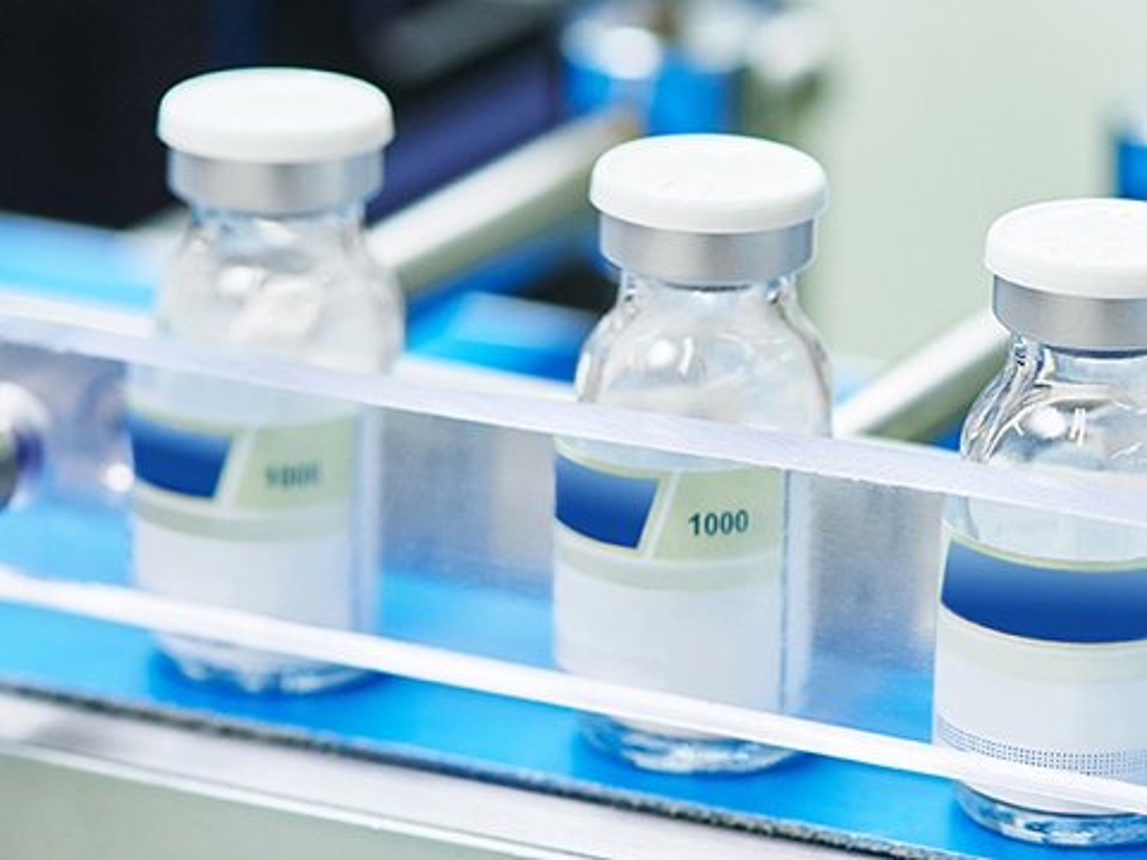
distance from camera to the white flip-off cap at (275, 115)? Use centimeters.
Roughly 37.5 cm.
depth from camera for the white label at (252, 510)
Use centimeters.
Roughly 37.2 cm.
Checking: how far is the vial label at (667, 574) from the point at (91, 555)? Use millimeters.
Roughly 65 mm.
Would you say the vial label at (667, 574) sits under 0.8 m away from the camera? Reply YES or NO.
YES.
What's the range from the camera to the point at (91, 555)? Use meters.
Roughly 0.390 m.
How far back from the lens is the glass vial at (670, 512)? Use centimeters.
Roughly 35.2 cm.
